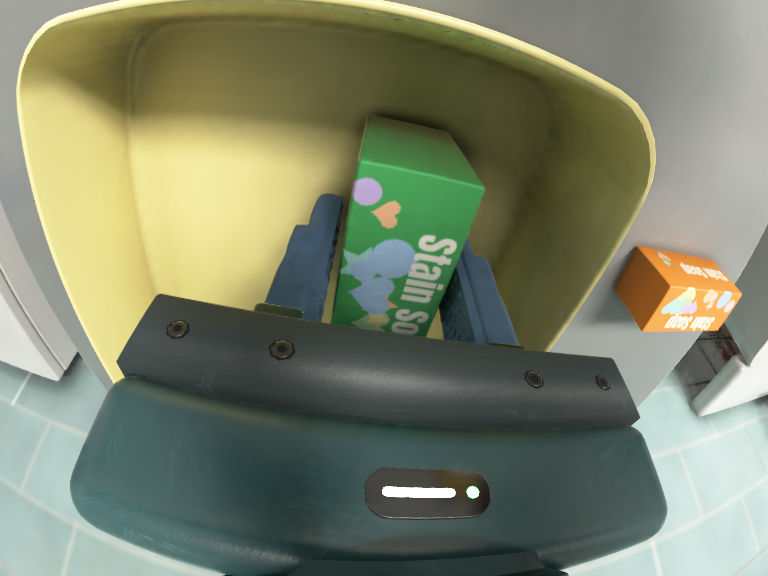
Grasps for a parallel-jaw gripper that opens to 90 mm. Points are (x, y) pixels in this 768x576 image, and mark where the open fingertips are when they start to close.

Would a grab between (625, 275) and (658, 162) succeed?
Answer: No

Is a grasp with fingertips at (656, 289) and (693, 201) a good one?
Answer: No

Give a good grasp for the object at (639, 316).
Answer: [[627, 320], [667, 229]]

